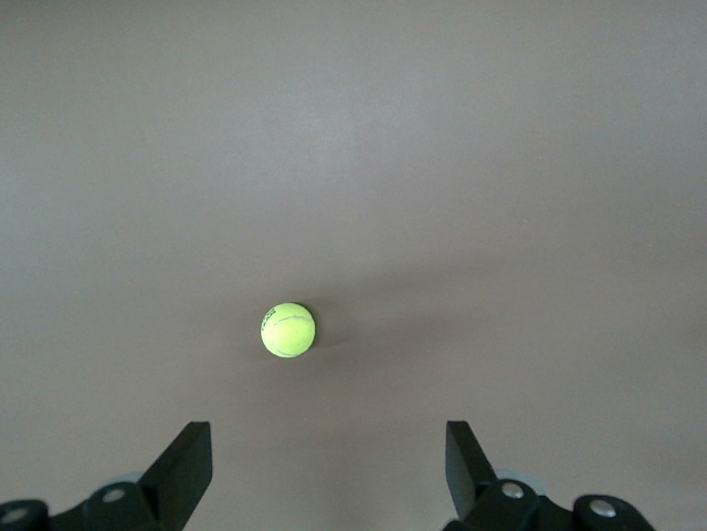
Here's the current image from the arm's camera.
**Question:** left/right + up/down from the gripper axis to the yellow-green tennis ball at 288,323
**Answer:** Left: 0.070 meters; down: 0.029 meters.

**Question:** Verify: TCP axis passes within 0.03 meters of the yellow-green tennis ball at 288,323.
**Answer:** Nope.

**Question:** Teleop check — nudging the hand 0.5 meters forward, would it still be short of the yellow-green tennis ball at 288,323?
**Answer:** Nope.

